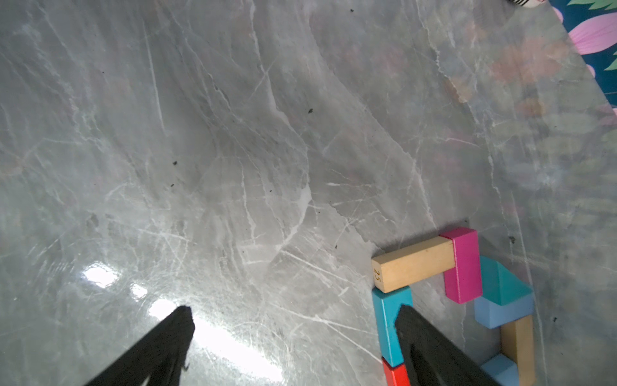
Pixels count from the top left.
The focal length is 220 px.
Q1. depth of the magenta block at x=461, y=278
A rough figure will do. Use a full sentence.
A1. The distance from the camera to the magenta block at x=461, y=278 is 198 mm.

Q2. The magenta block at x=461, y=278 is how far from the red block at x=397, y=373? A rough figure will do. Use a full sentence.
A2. The red block at x=397, y=373 and the magenta block at x=461, y=278 are 98 mm apart.

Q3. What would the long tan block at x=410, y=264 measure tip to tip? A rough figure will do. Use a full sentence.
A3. At full length, the long tan block at x=410, y=264 measures close to 78 mm.

